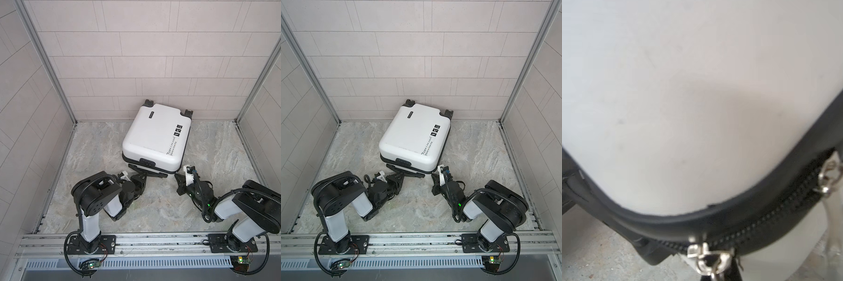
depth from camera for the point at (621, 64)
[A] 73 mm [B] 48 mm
[B]
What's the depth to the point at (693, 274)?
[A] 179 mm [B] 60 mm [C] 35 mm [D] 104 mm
[A]
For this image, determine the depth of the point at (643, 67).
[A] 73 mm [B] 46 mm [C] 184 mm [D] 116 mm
[B]
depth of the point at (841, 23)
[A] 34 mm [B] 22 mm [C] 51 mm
[C]
